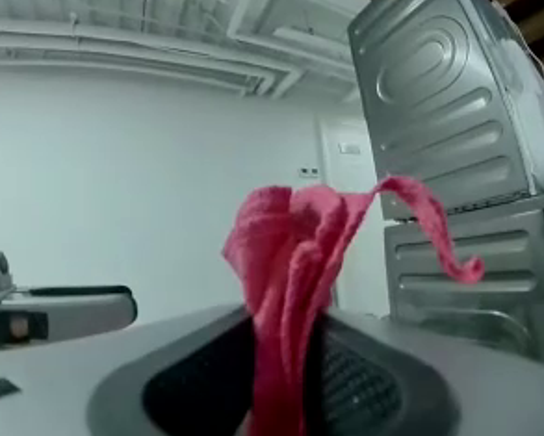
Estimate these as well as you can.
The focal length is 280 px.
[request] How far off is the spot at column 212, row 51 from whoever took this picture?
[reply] Approximately 177.8 cm
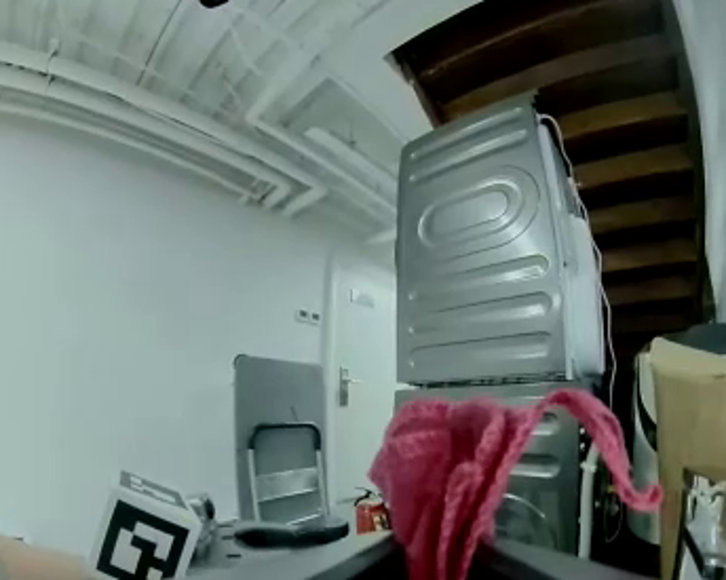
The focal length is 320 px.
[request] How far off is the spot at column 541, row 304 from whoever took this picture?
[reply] Approximately 64.0 cm
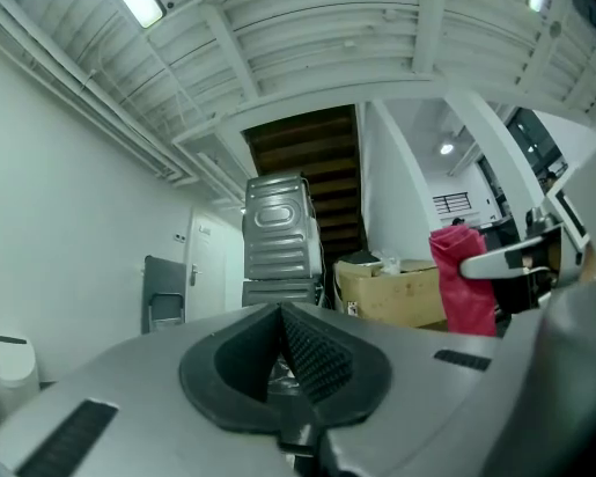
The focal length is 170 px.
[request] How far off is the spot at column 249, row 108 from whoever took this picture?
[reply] Approximately 130.9 cm
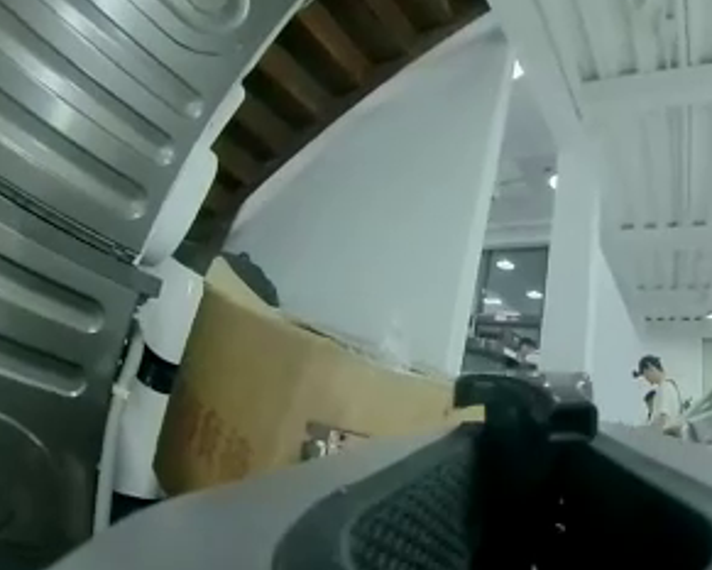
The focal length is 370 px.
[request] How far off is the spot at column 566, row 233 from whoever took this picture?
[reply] Approximately 174.4 cm
